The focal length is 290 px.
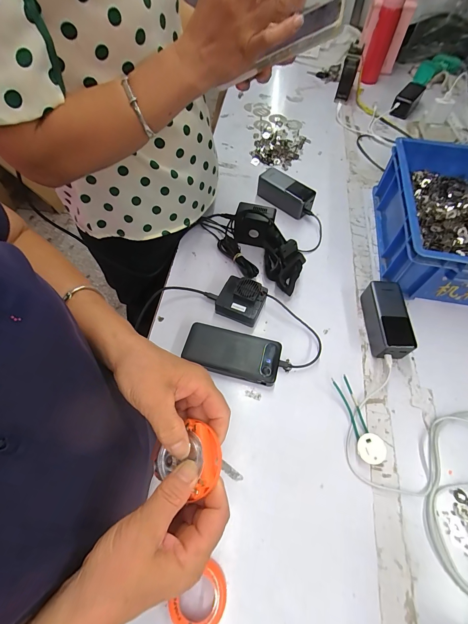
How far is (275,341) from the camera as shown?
50.0cm

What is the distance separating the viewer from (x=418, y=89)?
1034mm

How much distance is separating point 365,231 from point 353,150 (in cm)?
33.3

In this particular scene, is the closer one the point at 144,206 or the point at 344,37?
the point at 144,206

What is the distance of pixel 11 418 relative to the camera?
0.609 ft

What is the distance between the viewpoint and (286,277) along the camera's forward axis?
564 millimetres

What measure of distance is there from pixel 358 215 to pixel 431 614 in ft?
2.27

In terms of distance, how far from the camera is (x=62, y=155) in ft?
1.15

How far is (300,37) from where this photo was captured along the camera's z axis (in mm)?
350

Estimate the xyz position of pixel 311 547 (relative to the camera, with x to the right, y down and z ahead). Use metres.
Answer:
(0.098, 0.298, 0.371)

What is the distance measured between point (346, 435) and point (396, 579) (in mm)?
167

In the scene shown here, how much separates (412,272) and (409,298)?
75 millimetres

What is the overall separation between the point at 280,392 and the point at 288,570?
0.22 meters

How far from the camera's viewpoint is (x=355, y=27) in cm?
126.7

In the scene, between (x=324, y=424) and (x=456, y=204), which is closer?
(x=324, y=424)

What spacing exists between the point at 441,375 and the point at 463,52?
1.66 meters

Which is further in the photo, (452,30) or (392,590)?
(452,30)

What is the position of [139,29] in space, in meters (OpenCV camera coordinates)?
(-0.110, -0.331, 0.343)

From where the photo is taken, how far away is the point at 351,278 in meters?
0.60

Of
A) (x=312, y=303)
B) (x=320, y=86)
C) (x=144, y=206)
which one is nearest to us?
(x=144, y=206)

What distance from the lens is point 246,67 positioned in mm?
346

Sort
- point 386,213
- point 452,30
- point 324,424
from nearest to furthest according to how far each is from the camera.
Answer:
point 324,424 → point 386,213 → point 452,30

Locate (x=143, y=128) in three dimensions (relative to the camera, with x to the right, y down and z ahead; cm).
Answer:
(-11.1, -22.6, 36.1)
